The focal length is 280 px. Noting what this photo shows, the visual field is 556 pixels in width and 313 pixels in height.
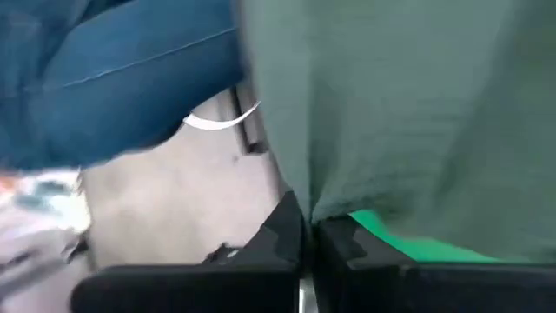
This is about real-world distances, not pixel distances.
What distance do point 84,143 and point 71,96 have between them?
72 millimetres

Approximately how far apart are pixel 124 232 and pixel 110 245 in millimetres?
173

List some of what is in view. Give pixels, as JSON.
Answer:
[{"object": "mat", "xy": [408, 243]}]

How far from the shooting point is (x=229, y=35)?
0.390 meters

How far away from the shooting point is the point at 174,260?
1504mm

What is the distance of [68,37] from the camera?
1.371ft

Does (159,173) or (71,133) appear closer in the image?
(71,133)

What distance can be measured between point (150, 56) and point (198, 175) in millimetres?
991

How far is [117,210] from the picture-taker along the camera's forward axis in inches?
63.12

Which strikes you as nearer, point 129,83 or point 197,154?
point 129,83

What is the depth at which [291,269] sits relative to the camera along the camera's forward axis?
3.6 centimetres

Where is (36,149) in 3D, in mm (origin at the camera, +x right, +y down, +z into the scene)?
(-368, -10, 430)

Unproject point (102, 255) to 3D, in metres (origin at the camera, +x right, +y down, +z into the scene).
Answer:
(-1.083, 0.609, 1.738)

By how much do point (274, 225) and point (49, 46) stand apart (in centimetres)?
50.7

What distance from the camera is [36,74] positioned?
402mm

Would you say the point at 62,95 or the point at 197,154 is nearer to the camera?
the point at 62,95

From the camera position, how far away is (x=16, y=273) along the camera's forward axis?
1849 mm

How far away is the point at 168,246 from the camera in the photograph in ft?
4.916
